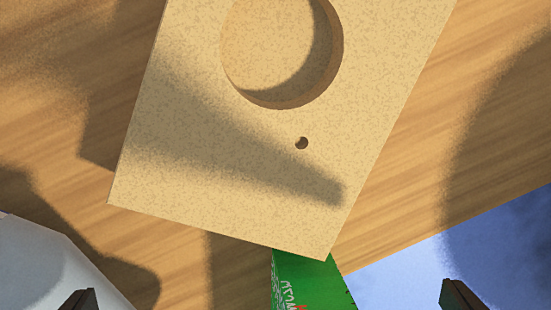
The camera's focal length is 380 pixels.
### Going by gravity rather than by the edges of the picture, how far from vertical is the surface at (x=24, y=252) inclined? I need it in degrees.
9

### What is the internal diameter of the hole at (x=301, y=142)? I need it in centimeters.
0.4

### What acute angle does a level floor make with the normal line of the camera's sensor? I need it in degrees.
68

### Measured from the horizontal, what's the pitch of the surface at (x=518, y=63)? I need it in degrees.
0

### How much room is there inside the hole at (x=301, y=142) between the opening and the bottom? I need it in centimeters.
0.3

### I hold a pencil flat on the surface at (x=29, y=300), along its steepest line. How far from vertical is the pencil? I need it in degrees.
27

